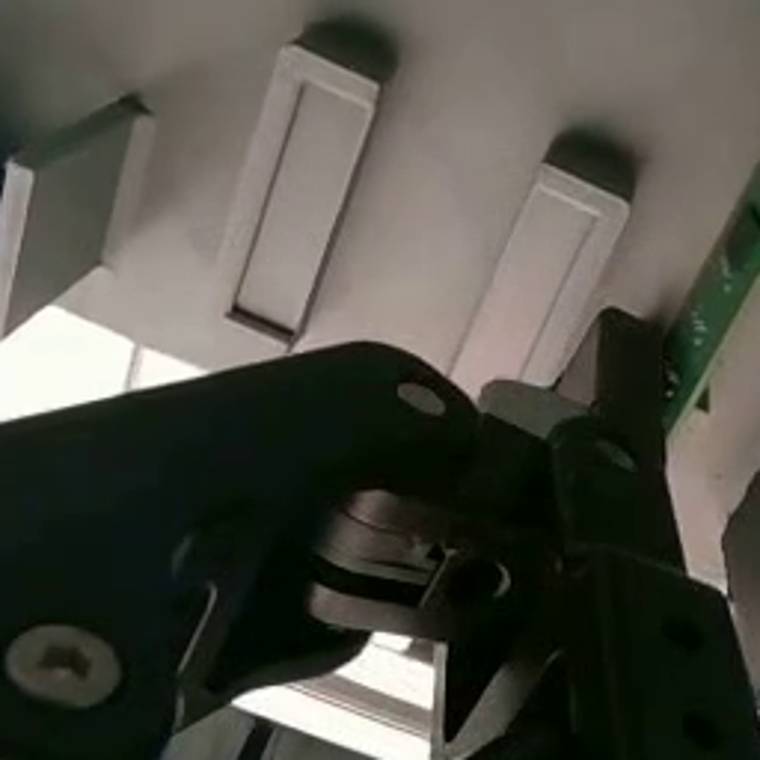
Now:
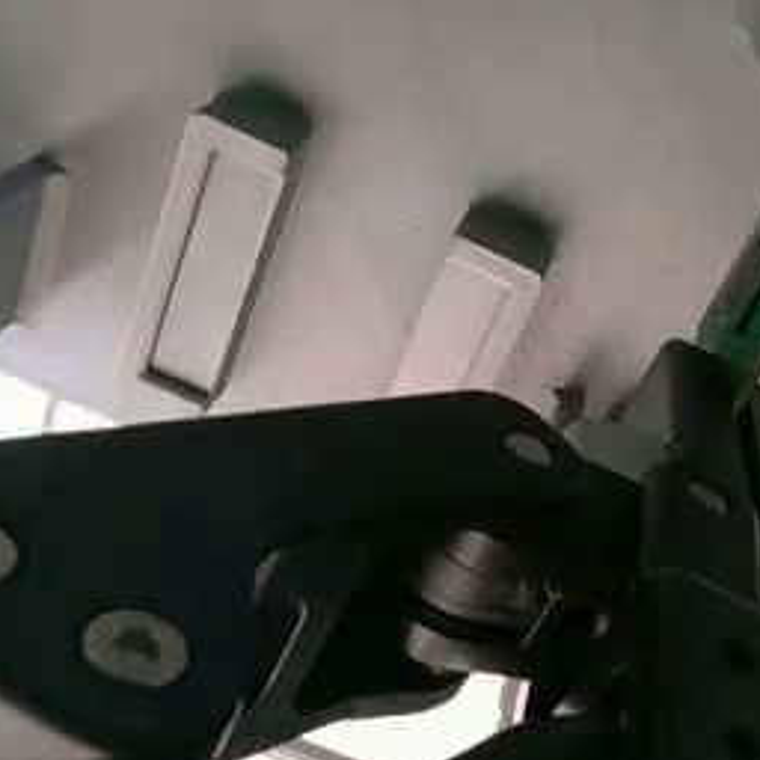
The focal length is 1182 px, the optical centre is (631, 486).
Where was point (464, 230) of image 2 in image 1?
[551, 159]
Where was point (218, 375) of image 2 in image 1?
[303, 313]
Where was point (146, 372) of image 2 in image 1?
[233, 312]
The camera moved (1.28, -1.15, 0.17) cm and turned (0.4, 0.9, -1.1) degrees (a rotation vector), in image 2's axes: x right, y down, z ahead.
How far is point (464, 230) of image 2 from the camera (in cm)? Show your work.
Match in image 1: (551, 159)
Lens distortion: small
With the camera's turn undone = (551, 159) rotated by (-0.4, -0.9, 1.1) degrees = (539, 166)
Shift in x = 539 - 464 = 75 px
Pixels from centre = 539 - 631 = -92 px
Depth = (focal length * move right - pixels from centre * move ahead) / shift = (1182 * 1.28 - (-92) * 0.17) / 75 = (1512.96 - (-15.64)) / 75 = 1528.6 / 75 = 20.4 cm
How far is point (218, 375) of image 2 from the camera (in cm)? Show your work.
Match in image 1: (303, 313)
Lens distortion: small
With the camera's turn undone = (303, 313) rotated by (-0.4, -0.9, 1.1) degrees = (287, 314)
Shift in x = 287 - 218 = 69 px
Pixels from centre = 287 - 631 = -344 px
Depth = (focal length * move right - pixels from centre * move ahead) / shift = (1182 * 1.28 - (-344) * 0.17) / 69 = (1512.96 - (-58.48)) / 69 = 1571.44 / 69 = 22.8 cm
